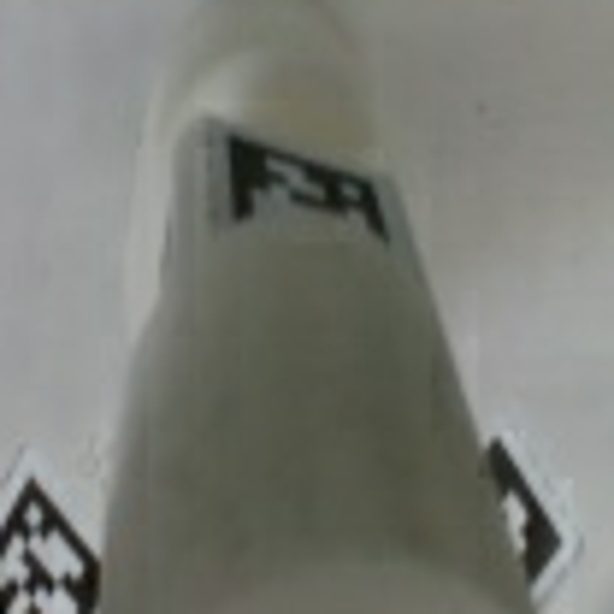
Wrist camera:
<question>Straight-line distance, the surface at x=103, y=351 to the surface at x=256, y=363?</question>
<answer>8.3 centimetres</answer>
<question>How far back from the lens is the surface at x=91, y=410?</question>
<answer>17.0 centimetres</answer>
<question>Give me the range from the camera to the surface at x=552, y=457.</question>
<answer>18.2 centimetres</answer>
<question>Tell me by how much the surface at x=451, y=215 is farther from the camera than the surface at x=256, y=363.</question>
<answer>7.8 centimetres</answer>
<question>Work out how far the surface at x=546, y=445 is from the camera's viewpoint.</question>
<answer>18.2 centimetres</answer>
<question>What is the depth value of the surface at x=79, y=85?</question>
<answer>15.7 centimetres</answer>
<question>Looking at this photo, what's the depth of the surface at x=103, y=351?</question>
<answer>16.8 centimetres</answer>
